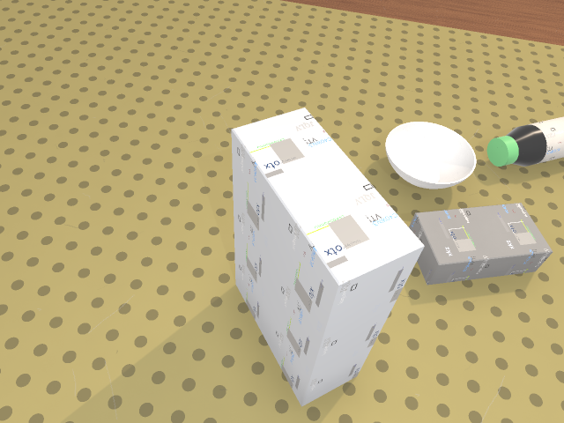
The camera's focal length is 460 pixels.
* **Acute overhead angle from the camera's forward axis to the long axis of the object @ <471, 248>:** 76 degrees
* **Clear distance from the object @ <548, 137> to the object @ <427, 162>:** 3.4 centimeters
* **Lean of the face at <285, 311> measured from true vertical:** 0 degrees
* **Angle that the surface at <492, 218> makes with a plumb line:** 90 degrees
